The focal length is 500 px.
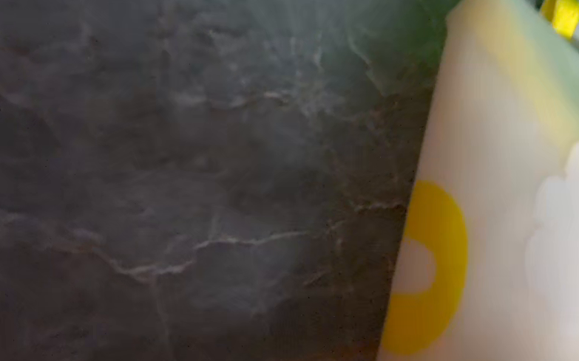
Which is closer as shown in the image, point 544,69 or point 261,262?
point 544,69

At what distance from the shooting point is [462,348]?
0.08 metres

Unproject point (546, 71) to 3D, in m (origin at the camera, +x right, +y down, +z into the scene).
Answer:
(0.048, -0.020, 0.090)

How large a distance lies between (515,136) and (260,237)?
55mm

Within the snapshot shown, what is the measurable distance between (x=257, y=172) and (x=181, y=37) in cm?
2.6

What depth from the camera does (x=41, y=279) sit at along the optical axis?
0.10m

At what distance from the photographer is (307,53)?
0.11 meters

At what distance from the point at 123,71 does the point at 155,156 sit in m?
0.01

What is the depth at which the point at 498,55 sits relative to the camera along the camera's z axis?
0.09 m

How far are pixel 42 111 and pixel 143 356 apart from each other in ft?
0.15

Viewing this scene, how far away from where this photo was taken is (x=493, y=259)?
8.4cm

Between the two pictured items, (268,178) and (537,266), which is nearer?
(537,266)

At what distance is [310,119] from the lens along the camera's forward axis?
11.3 cm

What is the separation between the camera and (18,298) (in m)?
0.10

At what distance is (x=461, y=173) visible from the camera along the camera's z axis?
0.09 meters

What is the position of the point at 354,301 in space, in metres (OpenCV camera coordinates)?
(0.015, 0.027, 0.116)

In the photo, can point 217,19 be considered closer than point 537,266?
No

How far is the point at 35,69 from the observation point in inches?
3.97

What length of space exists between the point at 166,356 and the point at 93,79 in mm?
50

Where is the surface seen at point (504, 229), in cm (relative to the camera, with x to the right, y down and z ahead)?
(3.9, 0.8, 8.5)

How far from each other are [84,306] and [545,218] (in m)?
0.09
